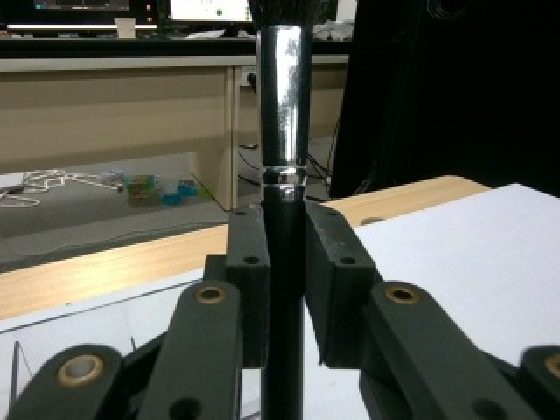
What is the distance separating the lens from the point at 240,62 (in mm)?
1266

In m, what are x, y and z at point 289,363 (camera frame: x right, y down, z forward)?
(0.002, 0.038, 0.094)

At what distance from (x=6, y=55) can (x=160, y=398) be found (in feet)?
3.448

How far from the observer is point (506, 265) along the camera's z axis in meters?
0.392

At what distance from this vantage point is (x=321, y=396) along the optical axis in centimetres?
25.0

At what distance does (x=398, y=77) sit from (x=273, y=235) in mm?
1349

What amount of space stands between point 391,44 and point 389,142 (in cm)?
32.6

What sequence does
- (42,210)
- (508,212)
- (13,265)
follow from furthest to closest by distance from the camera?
(42,210), (13,265), (508,212)

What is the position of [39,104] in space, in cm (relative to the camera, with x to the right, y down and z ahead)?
(-81.1, -35.8, 120.8)

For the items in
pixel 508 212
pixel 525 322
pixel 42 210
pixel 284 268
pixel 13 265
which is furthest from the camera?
pixel 42 210

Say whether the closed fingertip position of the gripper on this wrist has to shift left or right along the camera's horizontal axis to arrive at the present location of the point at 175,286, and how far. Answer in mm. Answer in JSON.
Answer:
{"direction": "left", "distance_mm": 93}

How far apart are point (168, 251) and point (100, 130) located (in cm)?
114.2

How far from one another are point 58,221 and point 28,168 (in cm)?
41.7

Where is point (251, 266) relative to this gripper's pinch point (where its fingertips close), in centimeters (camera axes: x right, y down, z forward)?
(-0.7, 0.4, -4.0)

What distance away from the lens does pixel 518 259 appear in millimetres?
402

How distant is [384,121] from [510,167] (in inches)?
17.39

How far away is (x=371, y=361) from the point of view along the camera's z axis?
6.8cm

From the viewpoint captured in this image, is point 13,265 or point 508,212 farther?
point 13,265

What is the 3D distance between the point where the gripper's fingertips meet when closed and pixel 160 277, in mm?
279

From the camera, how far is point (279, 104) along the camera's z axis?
95 millimetres

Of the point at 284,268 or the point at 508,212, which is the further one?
the point at 508,212

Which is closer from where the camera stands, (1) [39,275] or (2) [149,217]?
(1) [39,275]

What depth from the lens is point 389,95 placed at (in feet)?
4.436

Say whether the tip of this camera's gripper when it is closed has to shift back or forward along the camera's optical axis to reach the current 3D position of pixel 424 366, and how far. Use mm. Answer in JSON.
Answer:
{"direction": "back", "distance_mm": 61}

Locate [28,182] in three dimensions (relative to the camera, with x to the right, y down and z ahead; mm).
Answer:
(-1374, -149, 1959)

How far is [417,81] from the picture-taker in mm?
1289

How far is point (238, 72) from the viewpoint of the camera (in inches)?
57.49
